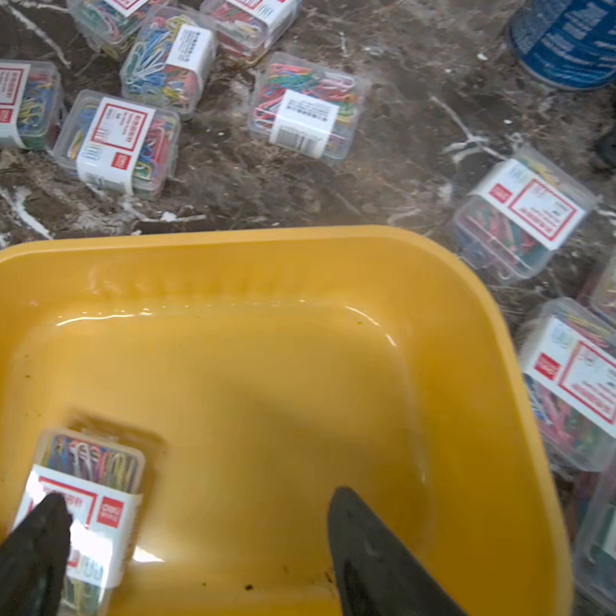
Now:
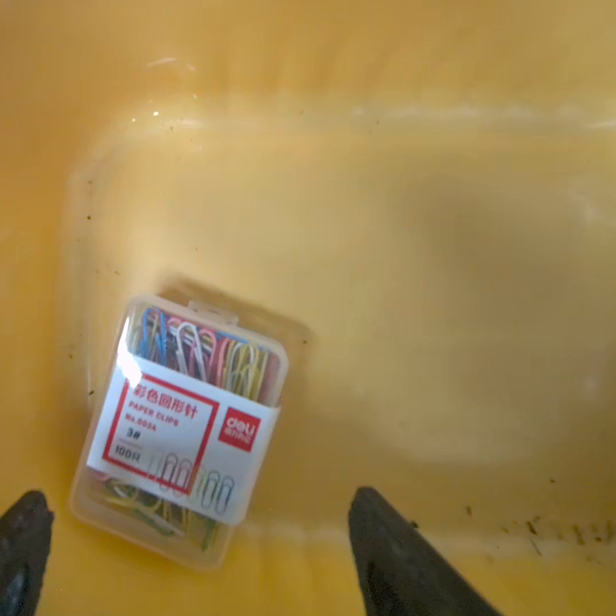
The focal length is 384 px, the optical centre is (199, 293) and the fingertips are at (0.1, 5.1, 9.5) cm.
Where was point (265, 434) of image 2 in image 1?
[128, 514]
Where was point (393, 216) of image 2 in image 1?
[211, 364]
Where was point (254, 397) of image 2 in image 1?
[124, 489]
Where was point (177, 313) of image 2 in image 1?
[76, 437]
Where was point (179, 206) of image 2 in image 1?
[83, 367]
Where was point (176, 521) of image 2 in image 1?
[67, 594]
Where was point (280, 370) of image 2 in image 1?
[139, 468]
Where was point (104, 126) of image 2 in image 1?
[37, 323]
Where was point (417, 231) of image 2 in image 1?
[226, 372]
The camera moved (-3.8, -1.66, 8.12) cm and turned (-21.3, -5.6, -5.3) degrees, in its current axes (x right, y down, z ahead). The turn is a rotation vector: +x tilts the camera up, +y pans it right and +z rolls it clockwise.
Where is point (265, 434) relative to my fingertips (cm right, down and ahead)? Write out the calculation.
Same point in image 1: (128, 514)
Lens distortion: small
Corrected for the turn = (128, 514) rotated by (21.3, 5.6, 5.3) degrees = (161, 345)
Shift in x = 161 − 265 = -104 px
Pixels from centre = 161 − 199 = -38 px
Depth = (focal length × move right − pixels from centre × move ahead) / shift = (384 × (-3.8) − (-38) × 8.12) / (-104) = (-1459.2 − (-308.56)) / (-104) = -1150.64 / (-104) = 11.1 cm
Right of the camera ≈ 1.9 cm
Down from the camera ≈ 3.8 cm
Offset = (right, down, depth) − fingertips = (1.9, 3.8, 11.1) − (0.1, 5.1, 9.5) = (1.8, -1.3, 1.6) cm
Between the fingers? no
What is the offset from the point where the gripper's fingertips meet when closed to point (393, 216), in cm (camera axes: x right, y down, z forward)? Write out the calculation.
Same point in image 1: (211, 364)
Lens distortion: small
Corrected for the turn = (211, 364) rotated by (21.3, 5.6, 5.3) degrees = (249, 222)
Shift in x = 249 − 393 = -144 px
Pixels from centre = 249 − 199 = 50 px
Depth = (focal length × move right − pixels from centre × move ahead) / shift = (384 × (-3.8) − 50 × 8.12) / (-144) = (-1459.2 − 406) / (-144) = -1865.2 / (-144) = 13.0 cm
Right of the camera ≈ 6.6 cm
Down from the camera ≈ -2.4 cm
Offset = (right, down, depth) − fingertips = (6.6, -2.4, 13.0) − (0.1, 5.1, 9.5) = (6.5, -7.5, 3.5) cm
Between the fingers? no
